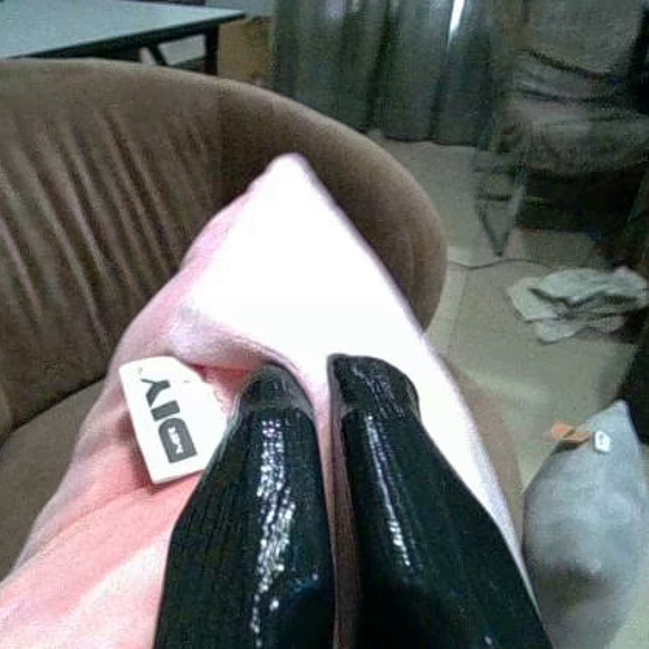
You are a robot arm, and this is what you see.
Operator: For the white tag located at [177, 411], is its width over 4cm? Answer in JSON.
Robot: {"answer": false}
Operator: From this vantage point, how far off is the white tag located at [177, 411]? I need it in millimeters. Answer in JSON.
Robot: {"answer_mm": 126}
